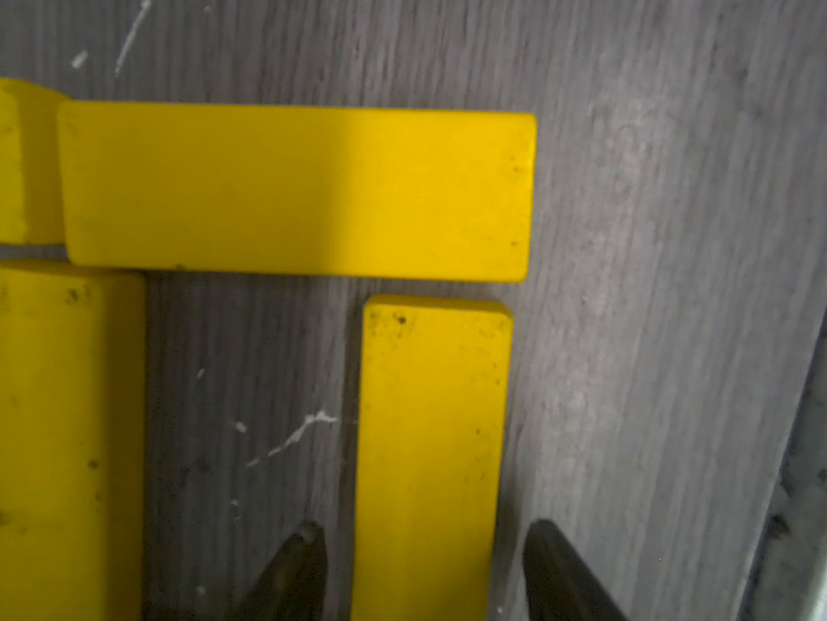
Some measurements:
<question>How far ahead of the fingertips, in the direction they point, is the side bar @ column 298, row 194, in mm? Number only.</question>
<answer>20</answer>
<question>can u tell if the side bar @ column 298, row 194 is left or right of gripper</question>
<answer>left</answer>
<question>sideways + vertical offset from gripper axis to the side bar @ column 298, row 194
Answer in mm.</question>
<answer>left: 22 and up: 67</answer>
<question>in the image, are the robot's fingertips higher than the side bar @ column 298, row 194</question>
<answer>no</answer>
